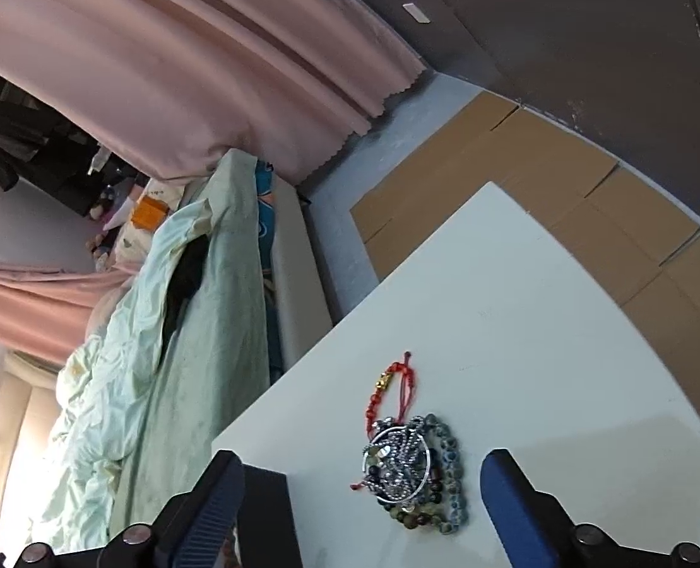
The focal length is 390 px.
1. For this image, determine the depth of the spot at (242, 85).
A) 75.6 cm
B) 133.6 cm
B)
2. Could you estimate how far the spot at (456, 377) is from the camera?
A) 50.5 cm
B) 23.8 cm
B)
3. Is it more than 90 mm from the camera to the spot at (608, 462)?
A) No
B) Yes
B)
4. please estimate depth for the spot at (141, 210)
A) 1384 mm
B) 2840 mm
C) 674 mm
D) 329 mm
A)
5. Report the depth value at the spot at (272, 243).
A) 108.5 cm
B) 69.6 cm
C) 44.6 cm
A)
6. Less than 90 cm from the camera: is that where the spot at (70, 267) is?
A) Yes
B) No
B)
